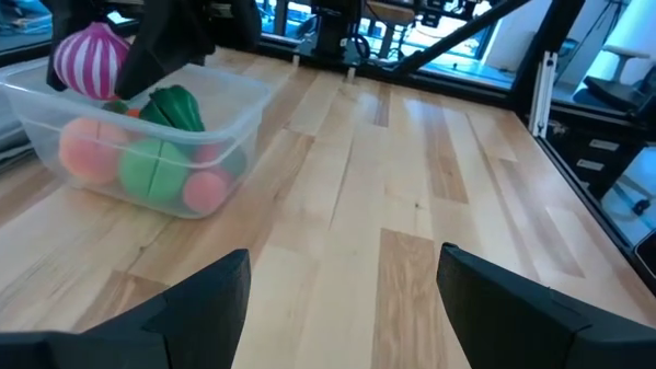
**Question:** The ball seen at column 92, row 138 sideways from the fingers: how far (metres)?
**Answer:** left 0.157 metres

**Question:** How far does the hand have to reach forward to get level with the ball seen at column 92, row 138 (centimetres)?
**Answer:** 14.2 centimetres

